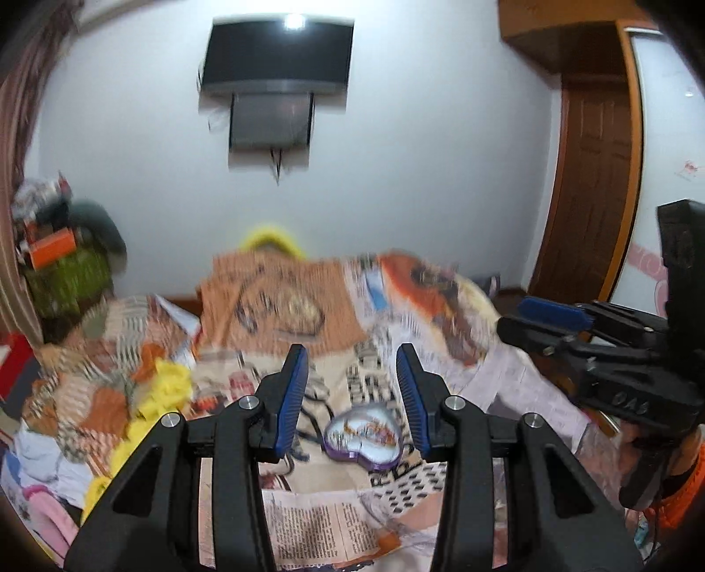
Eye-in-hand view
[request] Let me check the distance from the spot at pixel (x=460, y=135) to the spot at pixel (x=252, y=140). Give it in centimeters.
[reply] 120 cm.
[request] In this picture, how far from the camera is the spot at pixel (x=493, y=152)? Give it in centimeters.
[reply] 150 cm.
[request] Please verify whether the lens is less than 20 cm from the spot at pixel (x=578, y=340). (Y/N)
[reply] Y.
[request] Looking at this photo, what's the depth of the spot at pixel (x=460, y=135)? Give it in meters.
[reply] 1.39 m.
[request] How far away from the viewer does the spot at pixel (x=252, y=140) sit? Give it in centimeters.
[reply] 109 cm.
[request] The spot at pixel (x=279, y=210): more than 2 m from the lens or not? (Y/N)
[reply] N.
